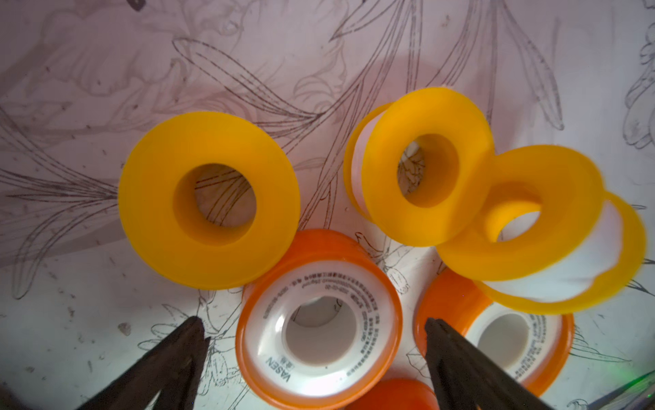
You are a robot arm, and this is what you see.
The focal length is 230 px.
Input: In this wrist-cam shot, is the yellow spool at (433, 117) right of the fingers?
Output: yes
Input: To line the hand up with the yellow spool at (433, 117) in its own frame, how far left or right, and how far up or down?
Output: right by 42 mm, up by 76 mm
